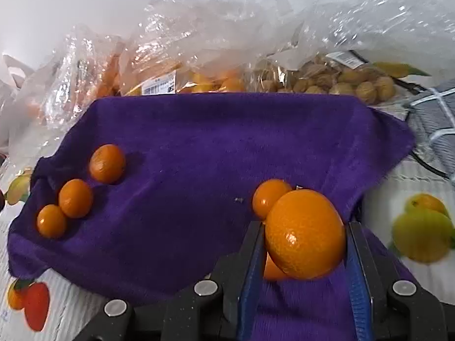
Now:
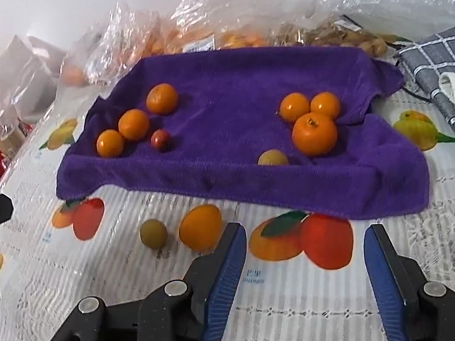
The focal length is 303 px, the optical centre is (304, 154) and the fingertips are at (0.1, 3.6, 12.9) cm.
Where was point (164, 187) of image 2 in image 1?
[104, 289]
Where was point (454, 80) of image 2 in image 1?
out of view
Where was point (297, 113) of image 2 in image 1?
[267, 211]
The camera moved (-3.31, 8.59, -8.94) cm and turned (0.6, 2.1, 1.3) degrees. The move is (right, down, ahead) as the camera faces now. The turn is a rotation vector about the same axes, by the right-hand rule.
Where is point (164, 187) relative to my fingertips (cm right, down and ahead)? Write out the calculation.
In image 1: (104, 289)
Lens distortion: too large to triangulate
Depth ~ 26.5 cm
Right of the camera ~ -13.3 cm
Down from the camera ~ 3.1 cm
From the fingertips = (right, down, depth) - fingertips = (-13.3, 3.1, 26.5) - (0.1, 3.6, 12.9) = (-13.4, -0.5, 13.6) cm
Is that point where the fingertips would close? no
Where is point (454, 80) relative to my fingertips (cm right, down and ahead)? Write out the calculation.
In image 1: out of view, so can't triangulate
Depth ~ 28.6 cm
Right of the camera ~ 15.9 cm
Down from the camera ~ -7.9 cm
From the fingertips = (right, down, depth) - fingertips = (15.9, -7.9, 28.6) - (0.1, 3.6, 12.9) = (15.8, -11.5, 15.7) cm
Is that point where the fingertips would close? no
